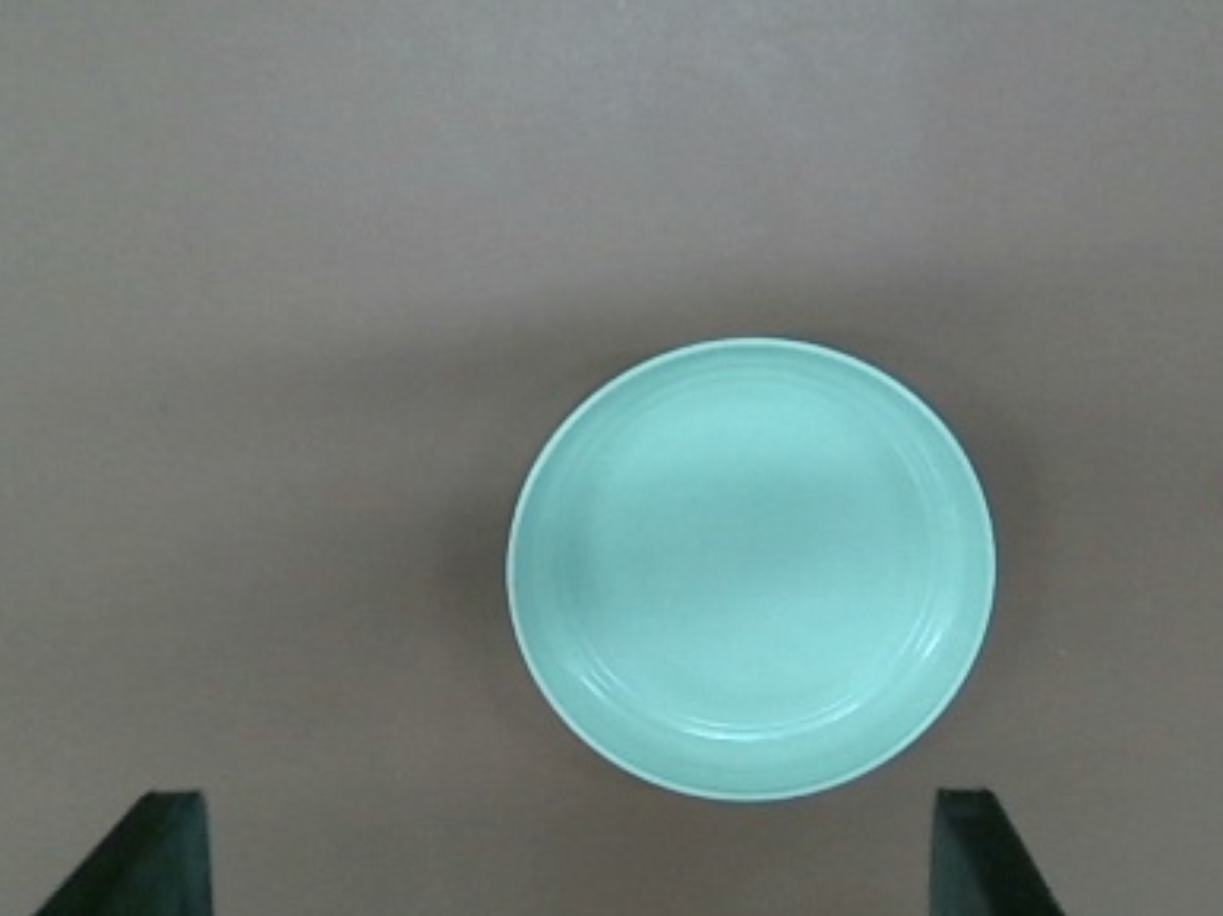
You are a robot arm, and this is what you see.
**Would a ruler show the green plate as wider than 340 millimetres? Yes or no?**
No.

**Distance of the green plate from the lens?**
515 millimetres.

